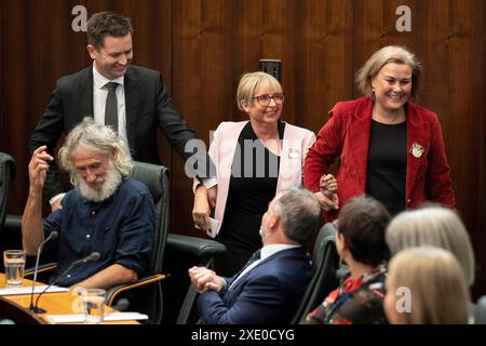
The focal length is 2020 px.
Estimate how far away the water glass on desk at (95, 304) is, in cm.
641.0
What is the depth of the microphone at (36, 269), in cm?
671.9
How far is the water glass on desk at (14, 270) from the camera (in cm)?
756.6
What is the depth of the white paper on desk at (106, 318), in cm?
648.4
